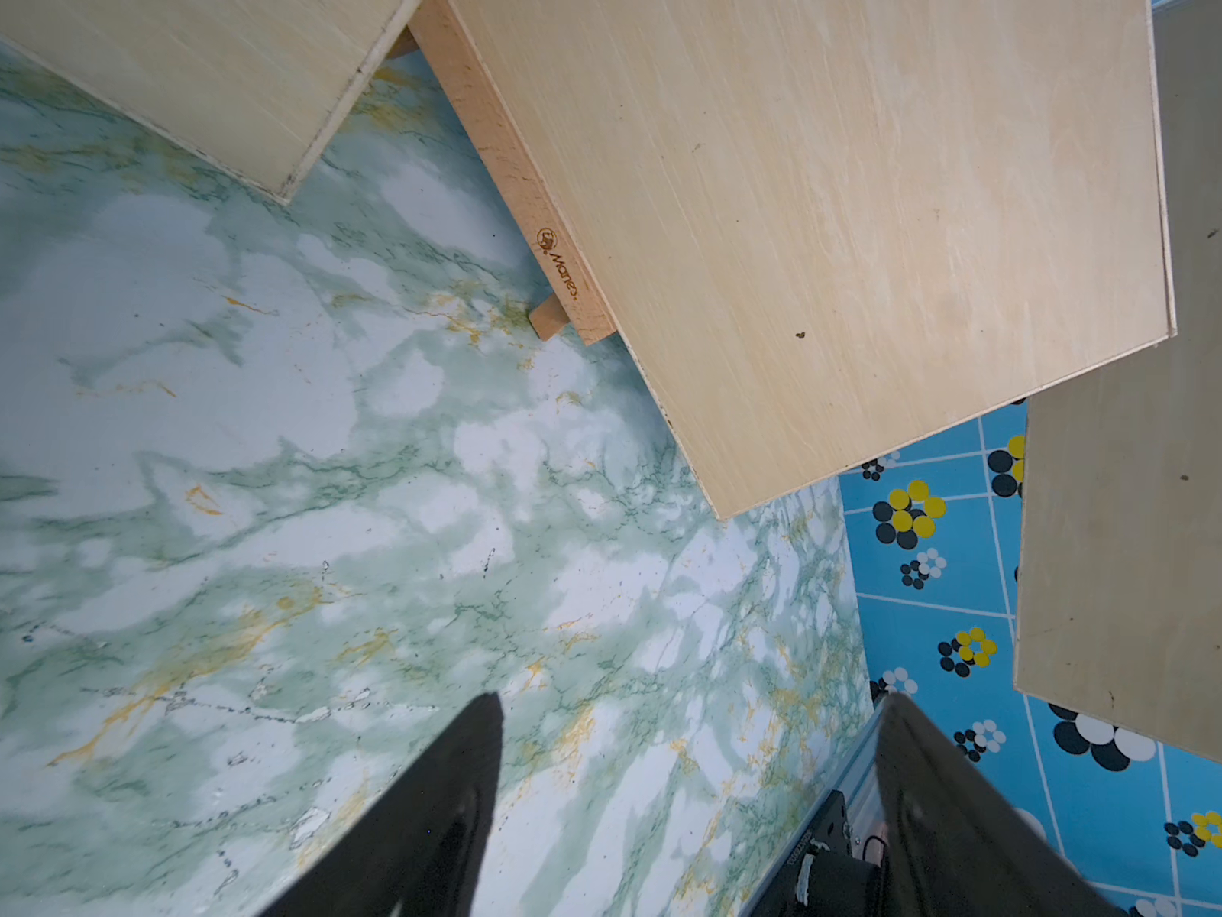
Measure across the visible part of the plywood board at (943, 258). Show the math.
True size ≈ 32.0 cm
Edges: (580, 258), (1164, 258)
Size in the image = 1164 − 580 = 584 px
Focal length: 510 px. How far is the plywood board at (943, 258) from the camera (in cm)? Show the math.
Distance = focal length × true size / size in the image = 510 × 32.0 / 584 = 27.9 cm
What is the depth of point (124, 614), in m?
0.16
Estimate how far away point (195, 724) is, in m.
0.17
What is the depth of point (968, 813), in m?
0.07
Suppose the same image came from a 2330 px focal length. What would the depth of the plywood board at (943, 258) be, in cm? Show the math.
Distance = focal length × true size / size in the image = 2330 × 32.0 / 584 = 127.7 cm
